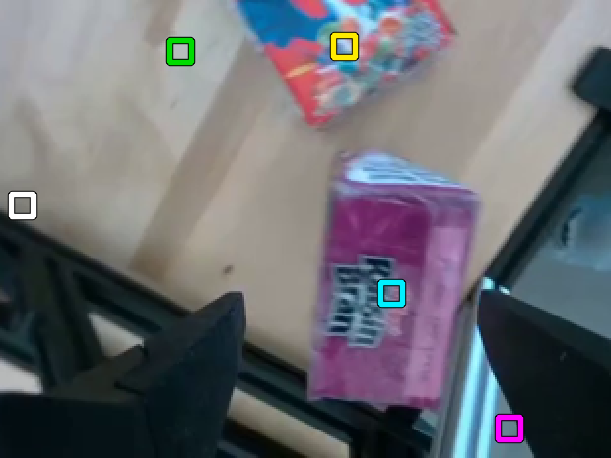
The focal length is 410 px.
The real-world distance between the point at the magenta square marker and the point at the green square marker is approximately 303 mm.
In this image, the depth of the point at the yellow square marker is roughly 178 mm.
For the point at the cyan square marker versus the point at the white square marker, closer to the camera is the point at the cyan square marker.
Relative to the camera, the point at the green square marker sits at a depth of 225 mm.
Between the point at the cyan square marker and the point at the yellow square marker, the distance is 115 mm.
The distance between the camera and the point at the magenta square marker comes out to 259 mm.
